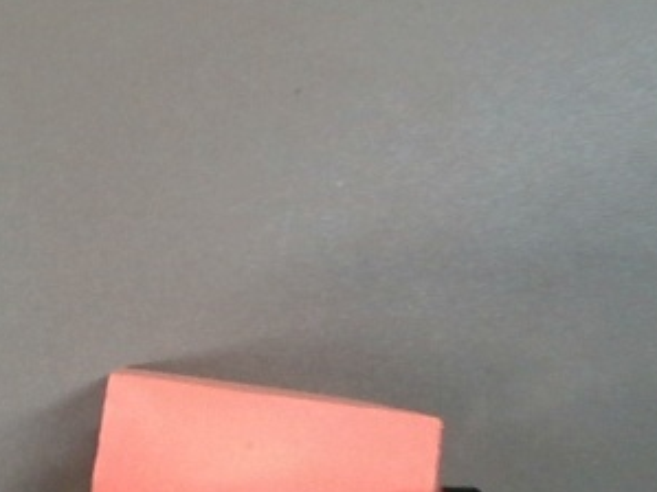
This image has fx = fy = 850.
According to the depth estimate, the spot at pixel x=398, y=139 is 0.229 m from the camera.
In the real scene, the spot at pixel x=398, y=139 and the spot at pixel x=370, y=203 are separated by 0.019 m, point to point.
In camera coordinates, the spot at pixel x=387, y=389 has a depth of 0.220 m.
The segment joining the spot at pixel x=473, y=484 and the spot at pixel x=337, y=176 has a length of 0.085 m.
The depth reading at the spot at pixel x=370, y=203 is 0.225 m.
